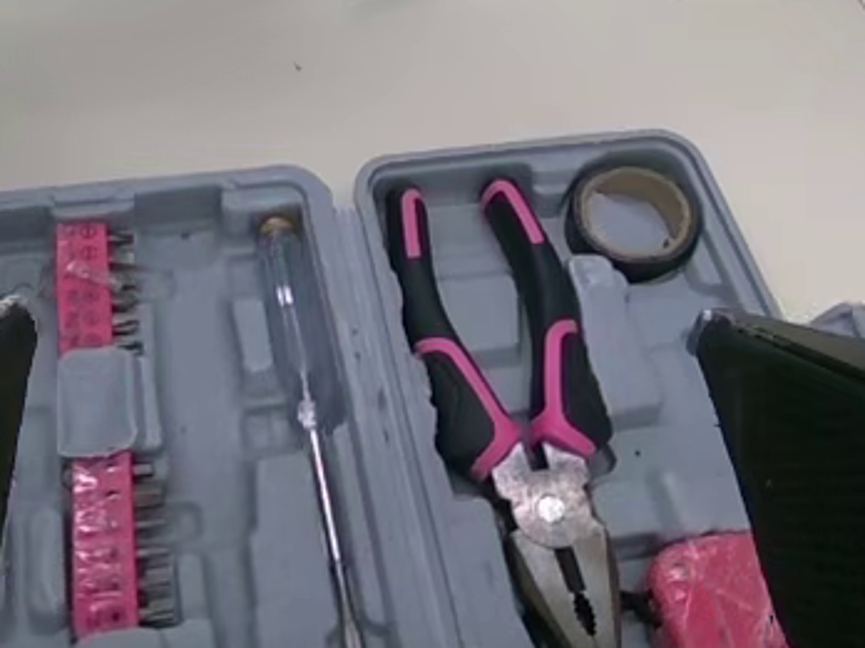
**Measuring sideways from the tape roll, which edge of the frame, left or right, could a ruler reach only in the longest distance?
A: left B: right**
A: left

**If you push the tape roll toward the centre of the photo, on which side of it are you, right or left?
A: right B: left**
A: right

